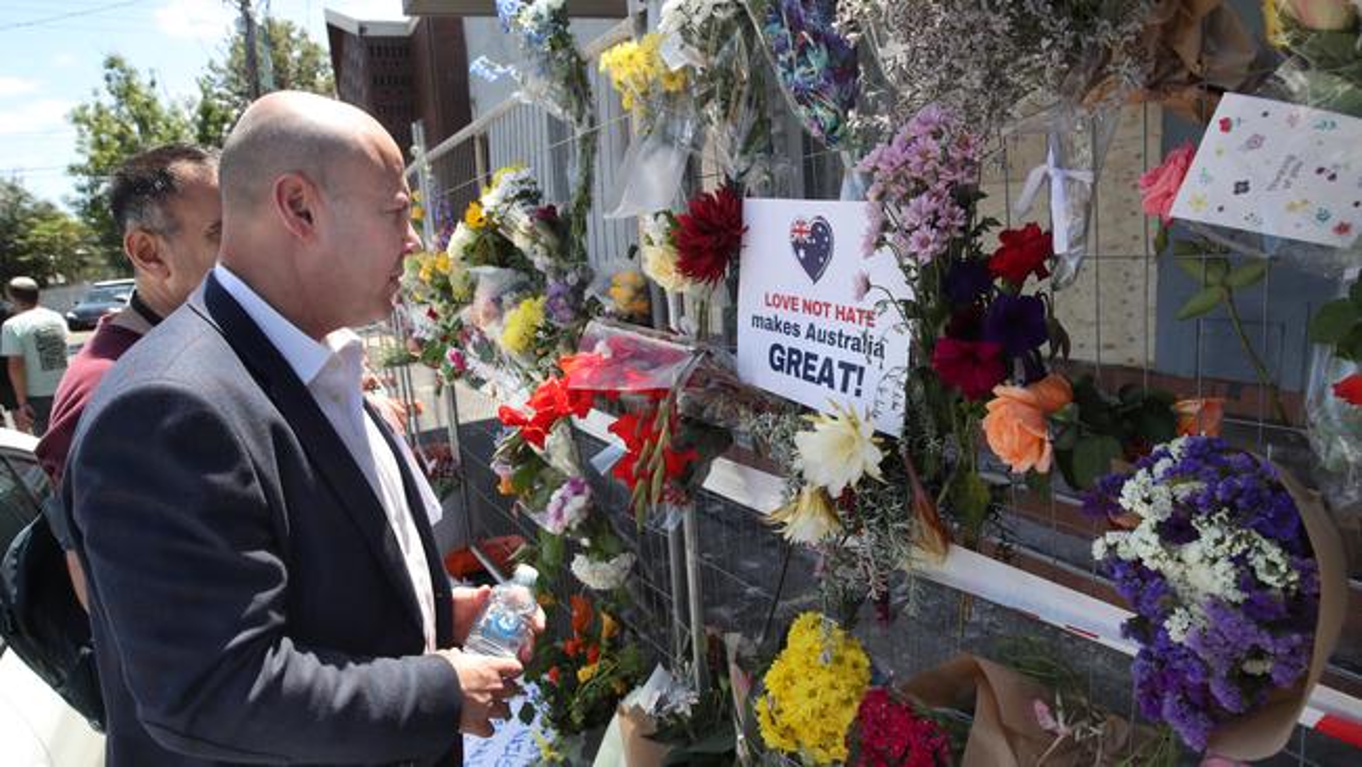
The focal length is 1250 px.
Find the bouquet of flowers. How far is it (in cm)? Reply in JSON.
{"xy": [952, 307], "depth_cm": 117.8}
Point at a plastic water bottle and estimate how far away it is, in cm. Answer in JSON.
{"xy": [506, 617], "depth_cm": 144.5}
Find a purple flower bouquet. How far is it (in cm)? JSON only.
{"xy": [1212, 583], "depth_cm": 94.0}
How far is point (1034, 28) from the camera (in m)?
1.005
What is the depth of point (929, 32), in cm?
103.9
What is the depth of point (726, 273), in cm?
154.7
